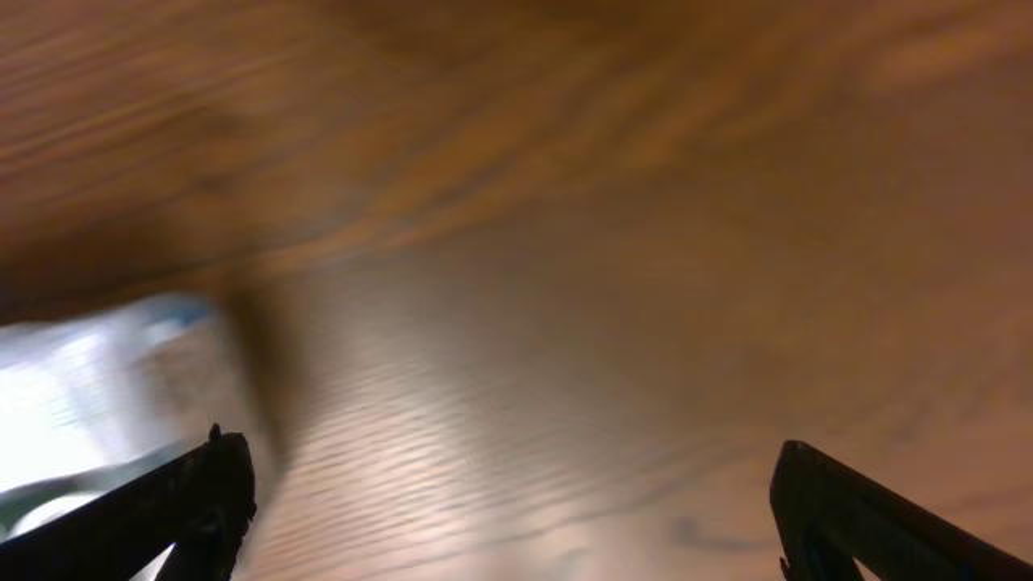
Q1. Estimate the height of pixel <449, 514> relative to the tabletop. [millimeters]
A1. 0

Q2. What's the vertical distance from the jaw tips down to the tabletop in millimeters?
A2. 149

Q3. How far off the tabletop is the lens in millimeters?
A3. 233

